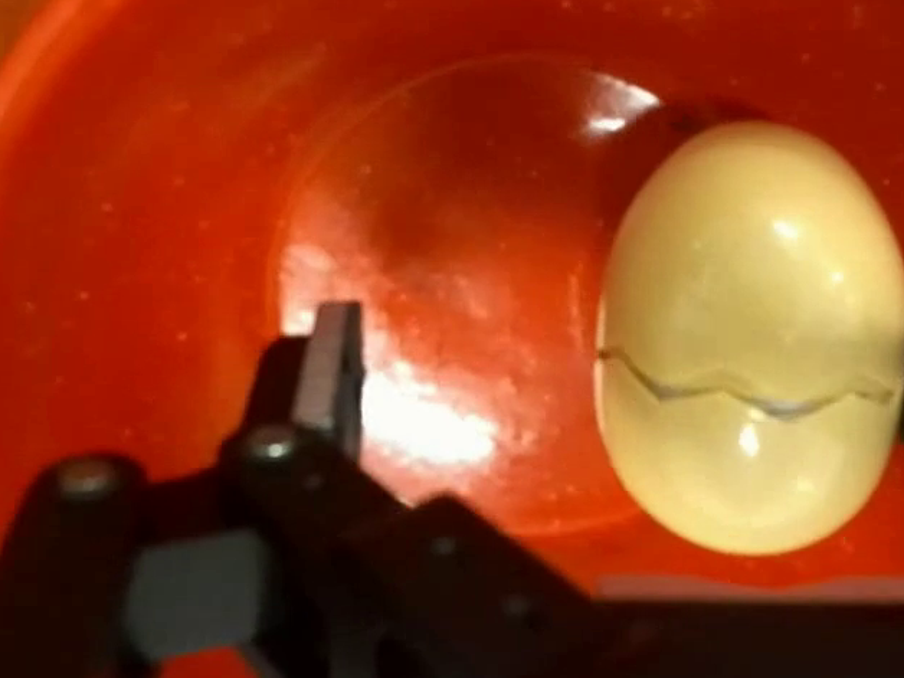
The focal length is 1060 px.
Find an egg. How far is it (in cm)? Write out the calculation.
Pixel: (752, 328)
Endpoints: (747, 553), (760, 123)
Span in the image = √((760 - 747)² + (553 - 123)²) = 430 px
Actual span ≈ 6.2 cm
Depth = focal length · actual span / span in the image = 1060 · 6.2 / 430 = 15.3 cm
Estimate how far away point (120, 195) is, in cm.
15.4
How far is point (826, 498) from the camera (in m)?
0.148
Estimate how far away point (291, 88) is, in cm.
16.4
